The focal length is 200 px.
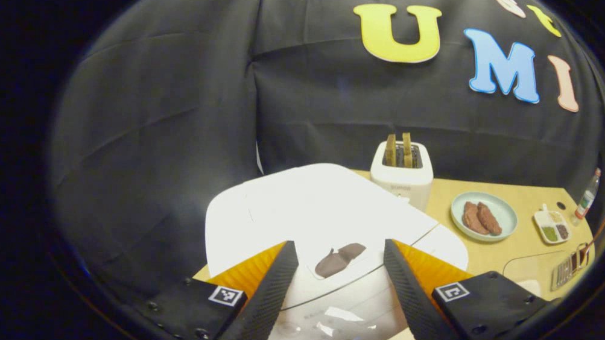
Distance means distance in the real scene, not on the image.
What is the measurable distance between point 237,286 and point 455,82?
2.555 feet

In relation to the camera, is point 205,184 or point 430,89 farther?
point 205,184

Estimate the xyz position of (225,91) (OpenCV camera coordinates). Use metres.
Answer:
(-0.363, -0.391, 0.763)

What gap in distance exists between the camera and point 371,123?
671mm

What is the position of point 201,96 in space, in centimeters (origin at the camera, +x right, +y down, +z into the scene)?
(-43.8, -33.8, 67.7)

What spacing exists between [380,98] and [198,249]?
1.093 meters

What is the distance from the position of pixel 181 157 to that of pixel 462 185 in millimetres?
1072

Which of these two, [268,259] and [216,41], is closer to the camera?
[268,259]

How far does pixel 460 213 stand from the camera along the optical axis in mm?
391

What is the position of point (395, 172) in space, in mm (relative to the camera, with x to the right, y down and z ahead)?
(193, 6, 369)

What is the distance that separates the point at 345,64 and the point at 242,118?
0.550 meters

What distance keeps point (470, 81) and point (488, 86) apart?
0.079 m

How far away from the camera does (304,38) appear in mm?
641

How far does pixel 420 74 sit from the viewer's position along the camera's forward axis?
497 millimetres

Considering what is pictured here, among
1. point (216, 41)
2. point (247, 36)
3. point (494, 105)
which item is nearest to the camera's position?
point (494, 105)

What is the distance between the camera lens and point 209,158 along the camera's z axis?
0.780m

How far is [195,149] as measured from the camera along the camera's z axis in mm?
717

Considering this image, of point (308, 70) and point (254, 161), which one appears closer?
point (308, 70)

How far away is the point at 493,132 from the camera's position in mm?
415

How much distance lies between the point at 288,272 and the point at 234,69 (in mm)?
941

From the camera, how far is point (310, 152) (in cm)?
85.9

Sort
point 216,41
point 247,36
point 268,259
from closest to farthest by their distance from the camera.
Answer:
point 268,259
point 216,41
point 247,36

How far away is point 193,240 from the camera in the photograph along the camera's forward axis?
747 mm
